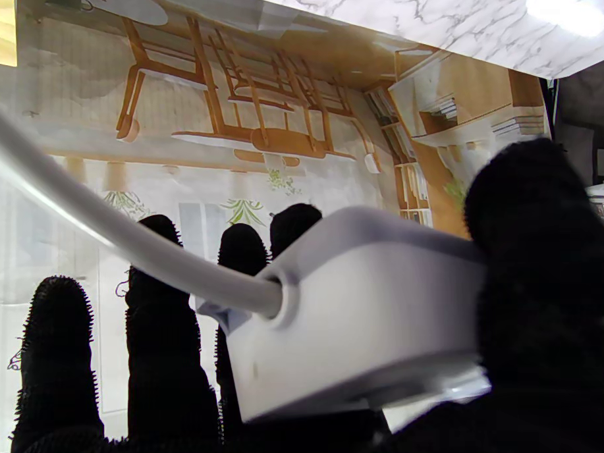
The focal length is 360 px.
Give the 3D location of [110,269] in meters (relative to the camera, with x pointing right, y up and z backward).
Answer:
(-0.272, -0.061, -0.479)

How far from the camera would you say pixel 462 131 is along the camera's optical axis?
1.21m

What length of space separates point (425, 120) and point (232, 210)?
77.0 centimetres

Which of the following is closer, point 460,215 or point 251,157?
point 251,157

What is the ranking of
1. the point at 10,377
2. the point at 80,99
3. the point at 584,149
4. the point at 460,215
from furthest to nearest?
the point at 584,149 > the point at 460,215 > the point at 80,99 > the point at 10,377

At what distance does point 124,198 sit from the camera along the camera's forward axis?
51.5 centimetres

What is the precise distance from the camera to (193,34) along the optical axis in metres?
0.72

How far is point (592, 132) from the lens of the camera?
2.25m

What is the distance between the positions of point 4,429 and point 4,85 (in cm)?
45.6

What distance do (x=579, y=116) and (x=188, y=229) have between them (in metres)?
2.40

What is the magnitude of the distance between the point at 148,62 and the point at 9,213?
35.3 cm

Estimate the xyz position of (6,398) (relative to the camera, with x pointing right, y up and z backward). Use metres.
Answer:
(-0.349, -0.204, -0.381)

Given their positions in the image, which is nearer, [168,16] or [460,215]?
[168,16]

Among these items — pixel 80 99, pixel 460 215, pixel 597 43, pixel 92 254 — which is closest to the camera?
pixel 92 254

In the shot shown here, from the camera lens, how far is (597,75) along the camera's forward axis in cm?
202.3

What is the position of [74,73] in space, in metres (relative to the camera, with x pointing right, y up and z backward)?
(-0.361, 0.244, -0.529)

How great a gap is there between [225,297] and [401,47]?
111.1cm

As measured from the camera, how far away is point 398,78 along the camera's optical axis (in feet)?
3.63

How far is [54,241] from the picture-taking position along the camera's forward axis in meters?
0.45

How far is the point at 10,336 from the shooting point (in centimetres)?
39.7

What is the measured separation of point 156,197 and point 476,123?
3.467 ft

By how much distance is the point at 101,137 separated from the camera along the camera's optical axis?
1.718 feet

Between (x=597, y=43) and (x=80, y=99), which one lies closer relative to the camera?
(x=80, y=99)
